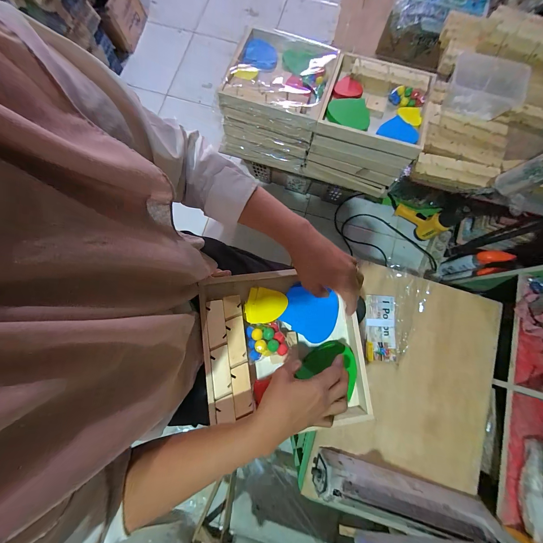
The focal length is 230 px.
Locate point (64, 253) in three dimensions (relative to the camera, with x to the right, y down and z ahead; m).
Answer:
(-0.134, -0.012, 0.151)

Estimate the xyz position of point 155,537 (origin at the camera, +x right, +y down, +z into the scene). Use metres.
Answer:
(-0.363, 0.832, 0.732)

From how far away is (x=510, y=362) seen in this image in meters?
0.579

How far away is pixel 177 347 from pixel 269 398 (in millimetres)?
135

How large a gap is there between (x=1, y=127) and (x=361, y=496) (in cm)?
73.0

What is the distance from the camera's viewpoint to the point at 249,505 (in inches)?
32.09

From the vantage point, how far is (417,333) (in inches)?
24.75

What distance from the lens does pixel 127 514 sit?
25.6 centimetres

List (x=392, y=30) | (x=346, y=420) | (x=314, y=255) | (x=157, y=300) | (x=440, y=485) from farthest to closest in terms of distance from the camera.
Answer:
(x=392, y=30) → (x=440, y=485) → (x=346, y=420) → (x=314, y=255) → (x=157, y=300)

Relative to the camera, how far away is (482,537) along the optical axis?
0.472 metres

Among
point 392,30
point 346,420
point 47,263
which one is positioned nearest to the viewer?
point 47,263

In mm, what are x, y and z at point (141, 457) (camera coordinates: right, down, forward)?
(-157, 225, 282)

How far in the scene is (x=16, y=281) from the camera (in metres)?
0.132

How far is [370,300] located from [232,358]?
1.379 feet

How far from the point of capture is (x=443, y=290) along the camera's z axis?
643 mm

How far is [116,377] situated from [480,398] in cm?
81.2

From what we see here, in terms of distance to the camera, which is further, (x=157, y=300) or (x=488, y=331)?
(x=488, y=331)

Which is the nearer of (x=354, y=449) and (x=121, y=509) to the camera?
(x=121, y=509)

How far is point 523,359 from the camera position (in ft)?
1.888

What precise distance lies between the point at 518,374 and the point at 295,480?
2.398ft

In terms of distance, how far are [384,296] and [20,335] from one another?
0.681 meters

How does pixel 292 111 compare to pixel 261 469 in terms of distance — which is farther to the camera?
pixel 261 469

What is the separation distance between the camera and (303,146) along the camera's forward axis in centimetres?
69.7
